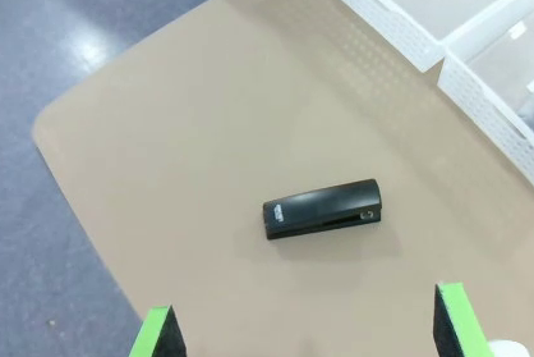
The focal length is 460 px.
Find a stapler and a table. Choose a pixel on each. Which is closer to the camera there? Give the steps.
Stapler: pixel (321, 210), depth ~ 43.5 cm
Table: pixel (182, 117), depth ~ 52.6 cm
Comparison: 43.5 < 52.6
Closer: stapler
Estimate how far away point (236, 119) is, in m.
0.523
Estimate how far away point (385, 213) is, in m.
0.478
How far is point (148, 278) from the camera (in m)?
0.458
